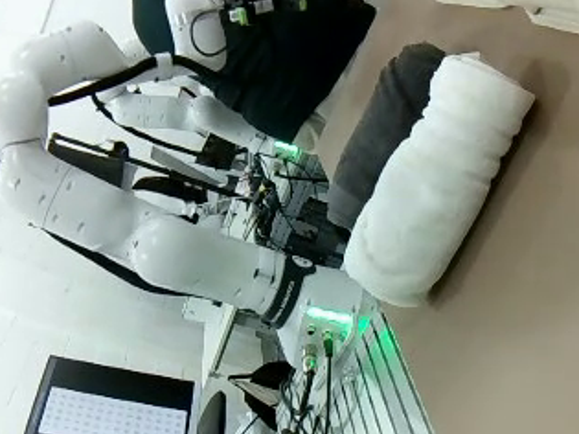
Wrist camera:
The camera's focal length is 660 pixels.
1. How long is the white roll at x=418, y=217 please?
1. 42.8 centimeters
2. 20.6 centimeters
2
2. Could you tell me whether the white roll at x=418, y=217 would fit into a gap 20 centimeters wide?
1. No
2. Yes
2
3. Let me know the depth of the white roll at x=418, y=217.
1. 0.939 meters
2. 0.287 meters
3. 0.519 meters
3
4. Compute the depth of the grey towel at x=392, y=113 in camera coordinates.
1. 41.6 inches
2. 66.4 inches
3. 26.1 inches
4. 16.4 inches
3
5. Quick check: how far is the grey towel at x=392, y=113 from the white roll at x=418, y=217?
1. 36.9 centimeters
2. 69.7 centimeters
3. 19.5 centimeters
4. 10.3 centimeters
3
